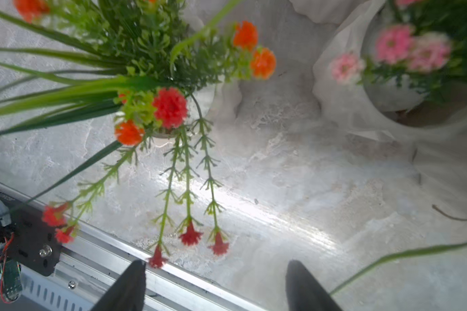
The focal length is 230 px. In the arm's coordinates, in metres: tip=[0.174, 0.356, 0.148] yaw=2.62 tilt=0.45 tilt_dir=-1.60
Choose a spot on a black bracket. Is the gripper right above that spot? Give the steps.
Black bracket: at (27, 231)
Spot straight below the gripper: (251, 187)
Offset right in the image ≈ -0.281 m
Offset up in the image ≈ -0.071 m
Image right, in the arm's axes = (cos(yaw), sin(yaw)) = (cos(2.62), sin(2.62)) = (-0.867, 0.498)
Image up, in the arm's axes = (-sin(yaw), cos(yaw)) = (-0.498, -0.867)
Move = offset right × image right + offset up × image up = -0.281 × (-0.867, 0.498) + (-0.071) × (-0.498, -0.867) = (0.279, -0.078) m
New position = tip + move = (0.174, 0.356) + (0.279, -0.078) = (0.453, 0.278) m
Distance to move = √(0.279² + (-0.078)²) = 0.290 m
Lined up (within 0.02 m)? 0.290 ≥ 0.02, so no
